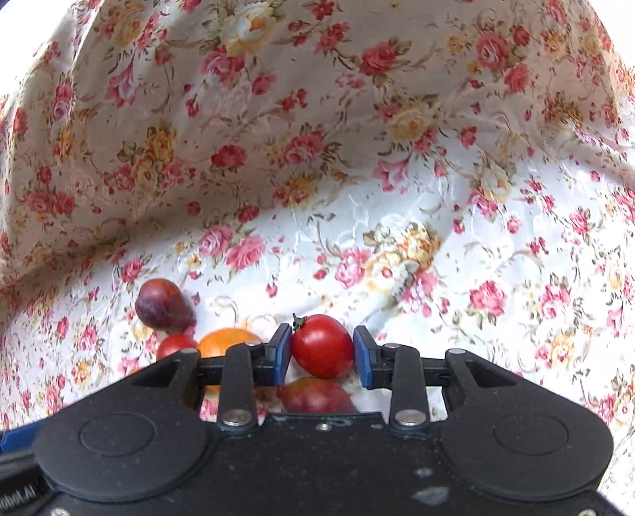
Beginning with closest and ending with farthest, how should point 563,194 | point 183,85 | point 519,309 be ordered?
point 183,85 → point 519,309 → point 563,194

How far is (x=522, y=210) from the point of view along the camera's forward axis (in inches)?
7.37

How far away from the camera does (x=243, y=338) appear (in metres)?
0.153

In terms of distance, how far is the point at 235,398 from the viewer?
0.063 m

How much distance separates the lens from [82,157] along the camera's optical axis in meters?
0.151

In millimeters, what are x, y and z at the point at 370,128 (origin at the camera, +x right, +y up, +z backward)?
(30, 90, -185)

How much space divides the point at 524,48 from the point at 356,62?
0.131 meters

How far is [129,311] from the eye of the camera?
0.201 m

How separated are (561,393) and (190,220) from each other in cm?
30.7

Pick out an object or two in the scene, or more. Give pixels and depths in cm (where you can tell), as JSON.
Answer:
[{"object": "red tomato", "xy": [322, 345], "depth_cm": 12.9}, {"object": "plum", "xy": [163, 304], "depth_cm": 17.1}, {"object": "orange", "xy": [226, 341]}]

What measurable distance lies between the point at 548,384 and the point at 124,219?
356 millimetres

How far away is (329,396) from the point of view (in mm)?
137

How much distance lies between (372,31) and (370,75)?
0.100 feet

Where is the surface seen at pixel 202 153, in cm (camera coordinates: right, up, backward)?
(-8.5, 7.3, -18.1)

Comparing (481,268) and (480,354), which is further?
(481,268)

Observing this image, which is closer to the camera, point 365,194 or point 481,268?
point 481,268

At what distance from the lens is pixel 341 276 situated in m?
0.187

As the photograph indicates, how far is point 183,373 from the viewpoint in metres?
0.073
